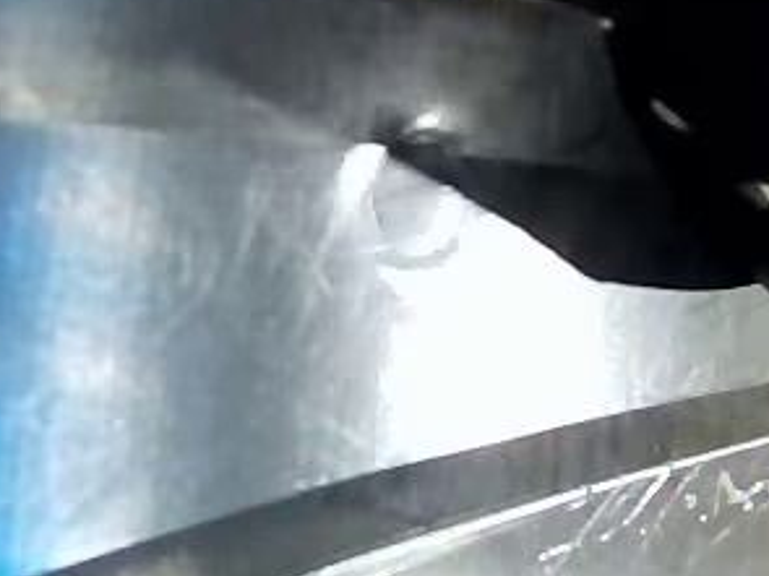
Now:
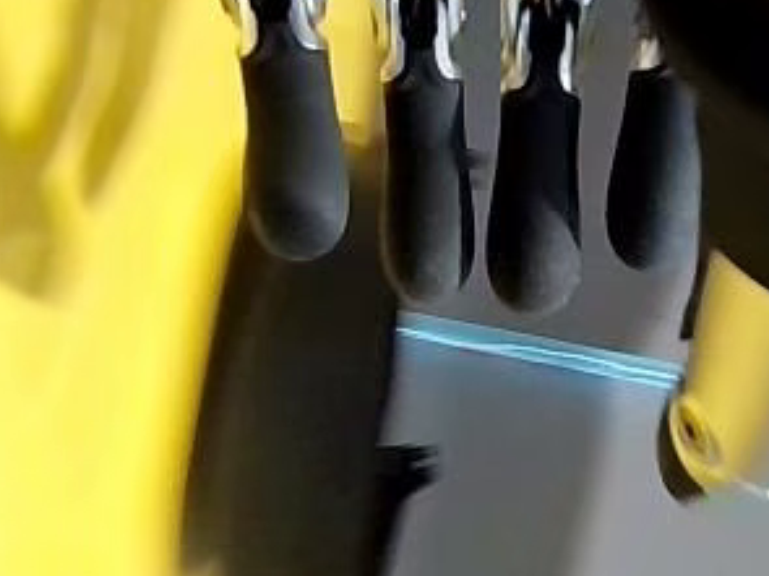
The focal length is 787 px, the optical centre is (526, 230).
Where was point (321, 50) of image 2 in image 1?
moved
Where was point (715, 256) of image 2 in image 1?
on the gripper
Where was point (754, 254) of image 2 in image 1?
on the gripper
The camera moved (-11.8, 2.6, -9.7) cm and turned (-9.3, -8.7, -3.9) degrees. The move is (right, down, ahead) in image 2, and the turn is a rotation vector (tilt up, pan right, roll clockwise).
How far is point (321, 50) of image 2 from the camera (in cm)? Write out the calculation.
In image 1: it moved, so can't triangulate
Estimated depth ≈ 11.6 cm
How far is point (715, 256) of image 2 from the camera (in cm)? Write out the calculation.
In image 1: it moves with the camera, so can't triangulate
Estimated depth ≈ 8.1 cm
